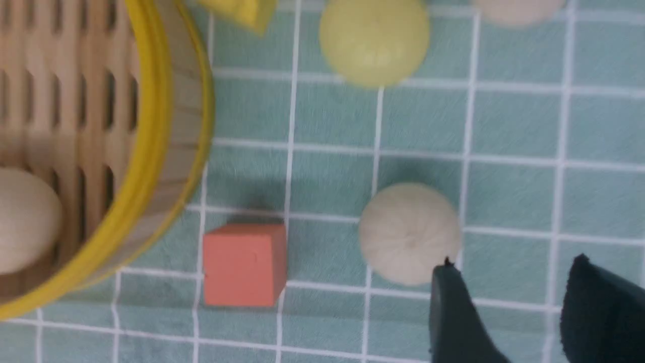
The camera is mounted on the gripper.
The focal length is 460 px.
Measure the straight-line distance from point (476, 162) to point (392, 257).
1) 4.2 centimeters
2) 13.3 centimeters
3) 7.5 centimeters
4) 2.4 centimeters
3

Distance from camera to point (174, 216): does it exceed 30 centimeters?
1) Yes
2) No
2

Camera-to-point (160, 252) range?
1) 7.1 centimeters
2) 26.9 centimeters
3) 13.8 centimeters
2

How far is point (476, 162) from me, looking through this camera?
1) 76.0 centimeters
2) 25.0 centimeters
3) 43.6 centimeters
2

